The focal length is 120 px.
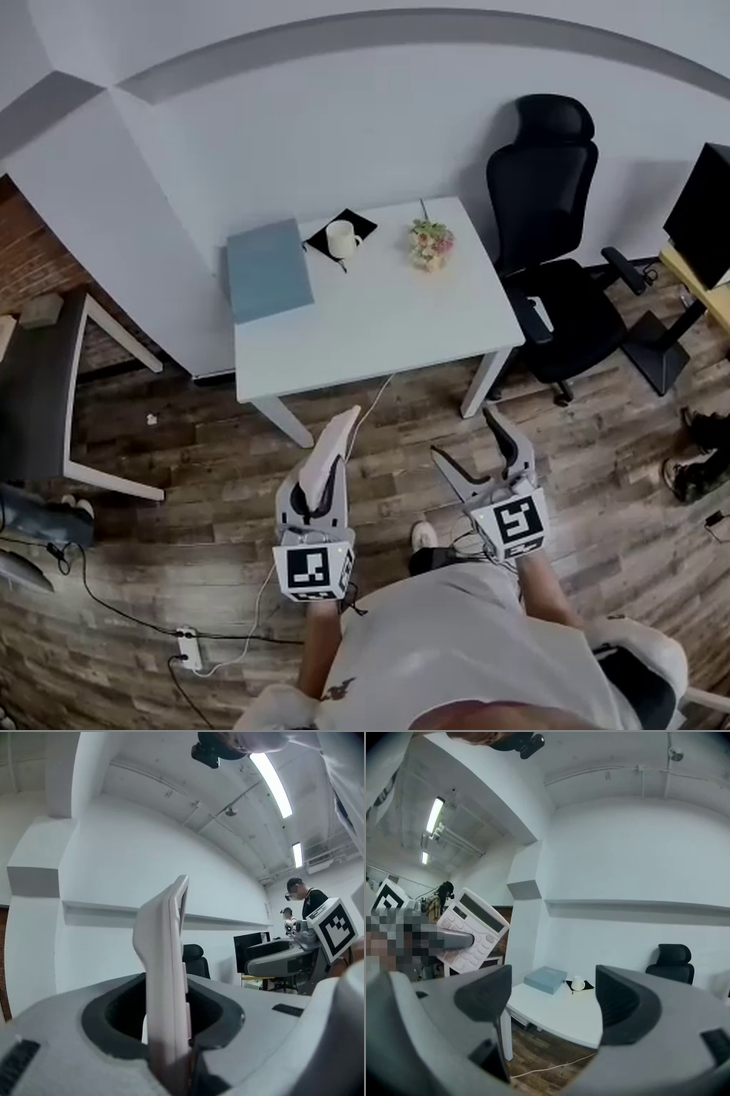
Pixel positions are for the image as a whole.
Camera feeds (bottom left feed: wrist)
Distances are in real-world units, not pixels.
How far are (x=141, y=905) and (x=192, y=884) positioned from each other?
771 millimetres

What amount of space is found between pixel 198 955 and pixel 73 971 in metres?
1.219

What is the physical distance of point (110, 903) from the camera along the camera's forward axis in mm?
770

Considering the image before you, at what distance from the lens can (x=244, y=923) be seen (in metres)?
2.380

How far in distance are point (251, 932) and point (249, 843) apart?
2175 millimetres

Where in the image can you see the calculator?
(165,968)

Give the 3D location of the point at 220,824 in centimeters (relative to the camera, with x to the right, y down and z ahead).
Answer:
(79.9, -168.8, 189.7)

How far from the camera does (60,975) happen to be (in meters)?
0.459

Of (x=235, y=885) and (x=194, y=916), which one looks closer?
(x=194, y=916)

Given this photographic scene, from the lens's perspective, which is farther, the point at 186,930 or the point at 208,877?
the point at 208,877

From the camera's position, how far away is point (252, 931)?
9.218 ft

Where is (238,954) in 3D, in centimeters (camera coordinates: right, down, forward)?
(73.3, 51.5, 142.3)

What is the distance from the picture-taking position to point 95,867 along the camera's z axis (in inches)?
29.32

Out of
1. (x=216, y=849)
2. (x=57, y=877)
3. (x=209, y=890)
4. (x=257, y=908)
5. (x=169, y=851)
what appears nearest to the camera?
(x=57, y=877)

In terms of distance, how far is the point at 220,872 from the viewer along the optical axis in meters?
2.089

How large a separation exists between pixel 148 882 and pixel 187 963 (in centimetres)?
89.8

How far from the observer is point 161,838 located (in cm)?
135.5

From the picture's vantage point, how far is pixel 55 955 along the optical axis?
0.432m
